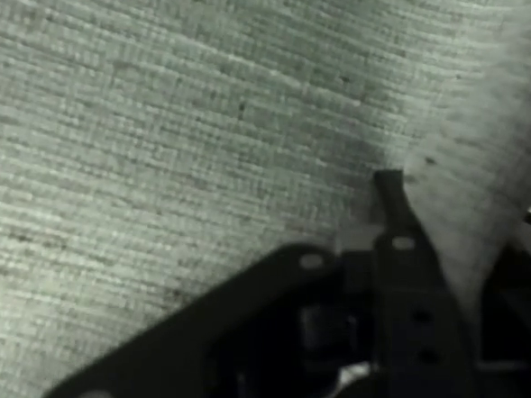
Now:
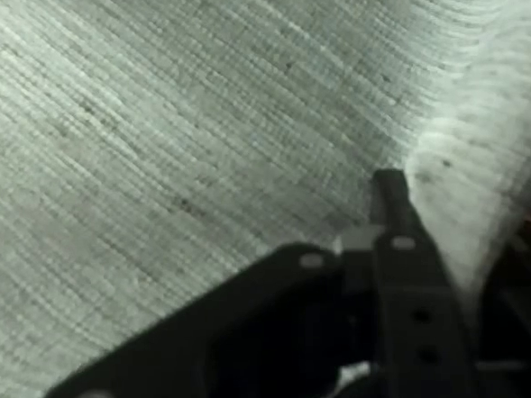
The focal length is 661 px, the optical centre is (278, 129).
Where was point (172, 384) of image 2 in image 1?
on the gripper
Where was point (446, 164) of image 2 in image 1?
moved
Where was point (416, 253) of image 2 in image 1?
on the gripper
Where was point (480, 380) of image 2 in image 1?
on the gripper
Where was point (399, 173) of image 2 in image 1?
moved
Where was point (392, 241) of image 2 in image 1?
on the gripper
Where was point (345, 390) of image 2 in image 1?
on the gripper
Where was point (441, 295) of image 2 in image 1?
on the gripper
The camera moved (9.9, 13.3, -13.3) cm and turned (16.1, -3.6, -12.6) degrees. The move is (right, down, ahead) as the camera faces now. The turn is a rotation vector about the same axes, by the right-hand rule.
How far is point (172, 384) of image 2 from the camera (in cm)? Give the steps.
Match in image 1: it moves with the camera, so can't triangulate
Depth by eye ≈ 9.1 cm
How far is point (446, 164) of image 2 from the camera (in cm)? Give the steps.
Match in image 1: it moved, so can't triangulate
Depth by eye ≈ 14.6 cm
